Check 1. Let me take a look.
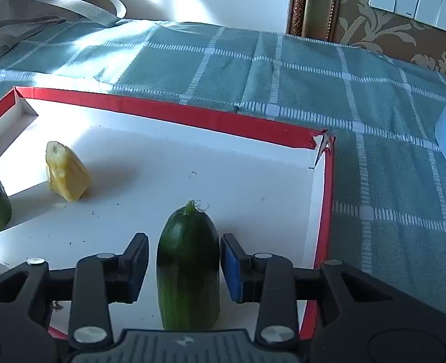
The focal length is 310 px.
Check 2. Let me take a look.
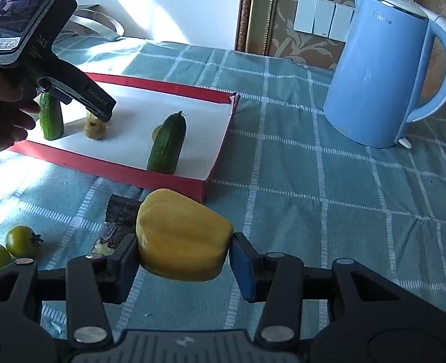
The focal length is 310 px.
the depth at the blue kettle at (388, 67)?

Roughly 40.0 centimetres.

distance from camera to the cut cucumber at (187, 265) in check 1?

I'd say 12.3 centimetres.

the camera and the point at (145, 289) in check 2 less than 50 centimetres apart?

Yep.

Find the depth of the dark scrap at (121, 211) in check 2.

29.6 centimetres or so.

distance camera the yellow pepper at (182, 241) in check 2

I'd estimate 12.9 centimetres.

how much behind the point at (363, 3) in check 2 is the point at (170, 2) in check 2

Roughly 36.5 centimetres farther from the camera.

